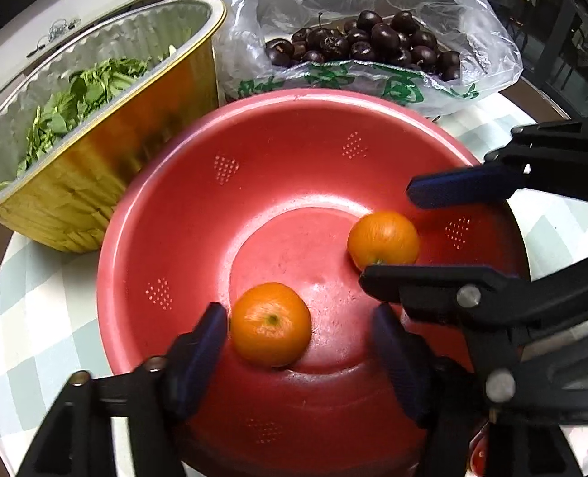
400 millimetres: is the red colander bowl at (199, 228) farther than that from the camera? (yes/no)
No
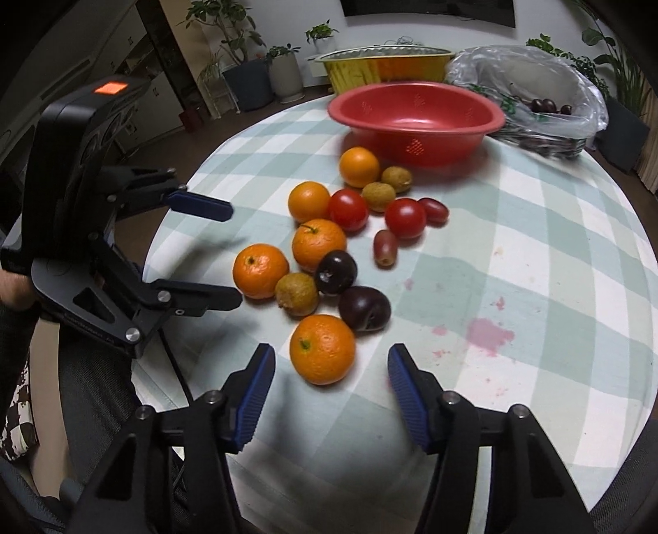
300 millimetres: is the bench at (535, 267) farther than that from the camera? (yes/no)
No
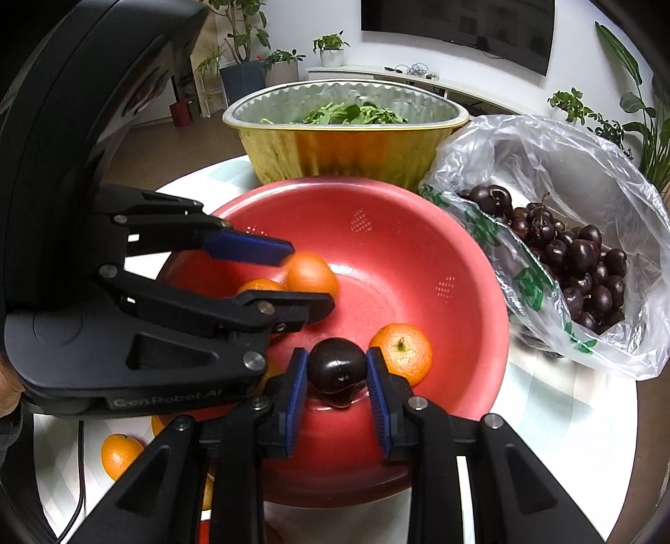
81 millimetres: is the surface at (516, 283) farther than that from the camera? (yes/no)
Yes
